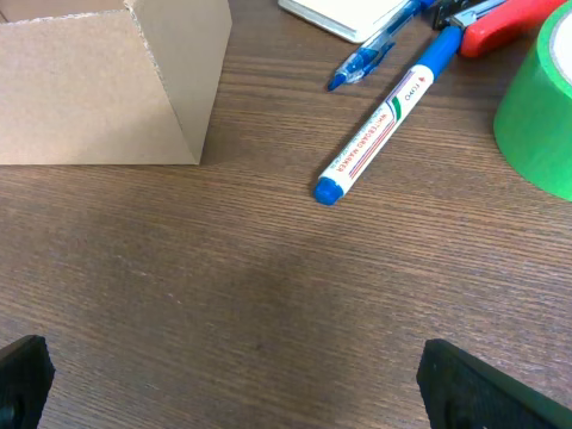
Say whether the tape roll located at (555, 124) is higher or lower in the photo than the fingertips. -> higher
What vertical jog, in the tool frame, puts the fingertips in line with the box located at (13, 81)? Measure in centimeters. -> 5.2 centimeters up
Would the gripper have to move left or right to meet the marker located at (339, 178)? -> right
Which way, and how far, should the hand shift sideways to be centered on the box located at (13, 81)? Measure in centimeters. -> 11.0 centimeters to the left
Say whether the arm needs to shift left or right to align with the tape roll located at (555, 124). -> right
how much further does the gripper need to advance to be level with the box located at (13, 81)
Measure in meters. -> 0.125 meters
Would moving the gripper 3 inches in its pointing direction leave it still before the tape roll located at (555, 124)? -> yes
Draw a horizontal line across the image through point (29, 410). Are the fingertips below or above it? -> above
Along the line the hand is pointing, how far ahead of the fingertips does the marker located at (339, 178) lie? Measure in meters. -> 0.113 meters
